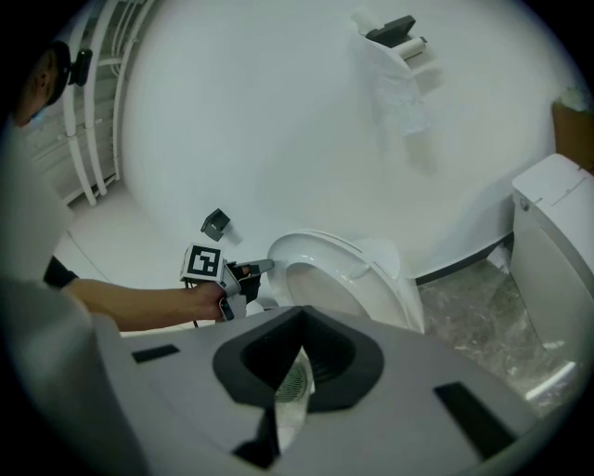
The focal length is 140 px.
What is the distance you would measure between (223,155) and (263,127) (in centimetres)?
24.4

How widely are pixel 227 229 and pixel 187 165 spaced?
1.497ft

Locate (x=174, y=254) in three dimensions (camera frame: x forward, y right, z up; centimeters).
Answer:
(132.5, -151.4, -21.1)

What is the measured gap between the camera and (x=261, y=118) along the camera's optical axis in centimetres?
42.3

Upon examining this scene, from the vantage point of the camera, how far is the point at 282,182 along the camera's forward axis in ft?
1.875

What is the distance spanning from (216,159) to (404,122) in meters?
0.761

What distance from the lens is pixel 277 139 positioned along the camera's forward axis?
46.4 centimetres

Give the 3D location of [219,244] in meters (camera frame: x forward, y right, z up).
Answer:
(0.991, -0.639, -0.058)

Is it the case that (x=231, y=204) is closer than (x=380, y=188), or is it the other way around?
(x=380, y=188)

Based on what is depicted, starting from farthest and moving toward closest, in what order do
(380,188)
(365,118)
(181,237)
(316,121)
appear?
(181,237), (380,188), (316,121), (365,118)

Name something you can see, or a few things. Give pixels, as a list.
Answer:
- raised seat (333, 271)

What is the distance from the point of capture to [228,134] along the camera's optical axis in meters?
0.481

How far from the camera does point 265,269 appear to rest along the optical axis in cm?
31.1

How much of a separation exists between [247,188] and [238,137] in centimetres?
23.3

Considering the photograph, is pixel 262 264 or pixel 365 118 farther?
pixel 365 118

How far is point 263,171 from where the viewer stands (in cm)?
55.8

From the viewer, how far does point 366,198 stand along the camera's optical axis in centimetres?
51.9

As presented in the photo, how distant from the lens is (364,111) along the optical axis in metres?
0.337
